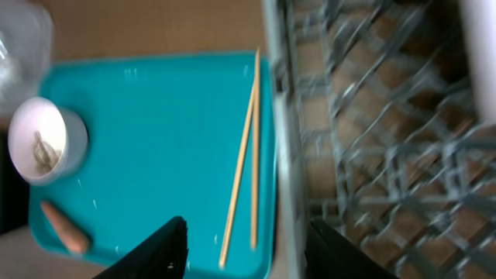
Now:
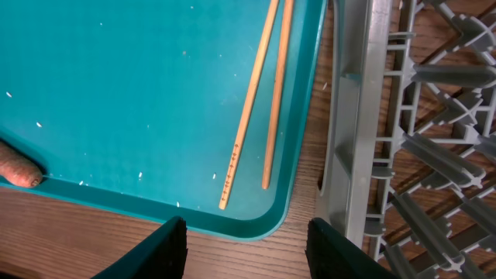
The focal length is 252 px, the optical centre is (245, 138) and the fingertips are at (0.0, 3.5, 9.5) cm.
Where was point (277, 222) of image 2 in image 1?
[265, 275]
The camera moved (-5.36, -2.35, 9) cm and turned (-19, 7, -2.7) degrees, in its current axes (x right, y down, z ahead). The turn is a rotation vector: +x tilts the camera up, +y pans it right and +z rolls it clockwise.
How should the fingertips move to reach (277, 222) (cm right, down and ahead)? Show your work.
In image 1: (265, 275)
Lens distortion: small
With the camera's turn undone = (265, 275) rotated by (19, -7, 2.7) degrees = (229, 180)
Disparity in x = 229 − 277 = -48 px
Pixels from centre = 229 − 245 = -16 px
Depth = (focal length × move right − pixels from centre × move ahead) / disparity = (252 × (-5.36) − (-16) × 9) / (-48) = (-1350.72 − (-144)) / (-48) = -1206.72 / (-48) = 25.1 cm
Right of the camera = (x − centre x) × depth / focal length = (277 − 245) × 25.1 / 252 = 3.2 cm
Down from the camera = (y − centre y) × depth / focal length = (222 − 138) × 25.1 / 252 = 8.4 cm
Offset = (right, down, depth) − fingertips = (3.2, 8.4, 25.1) − (0.0, 3.5, 9.5) = (3.2, 4.9, 15.6) cm
Is that point where the fingertips would close? no
